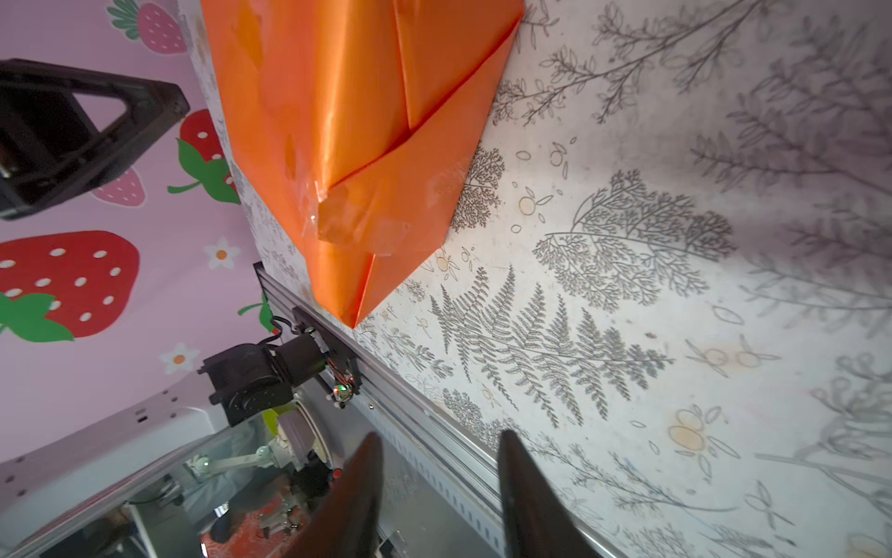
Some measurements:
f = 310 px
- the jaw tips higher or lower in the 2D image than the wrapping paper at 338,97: Lower.
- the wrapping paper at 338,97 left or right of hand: Left.
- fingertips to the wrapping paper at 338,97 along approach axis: 4.5 cm.
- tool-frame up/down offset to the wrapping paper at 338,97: Up by 9.0 cm.
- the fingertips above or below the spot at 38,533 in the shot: Above.
